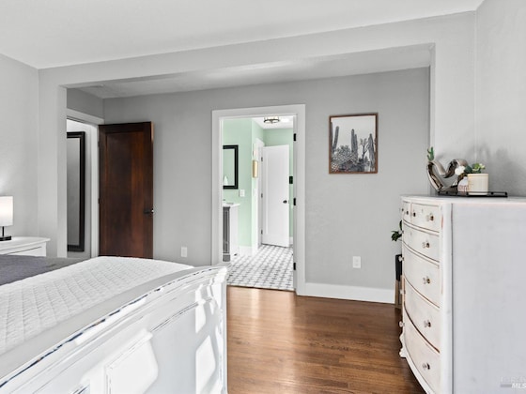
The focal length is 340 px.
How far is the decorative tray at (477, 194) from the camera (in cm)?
182.3
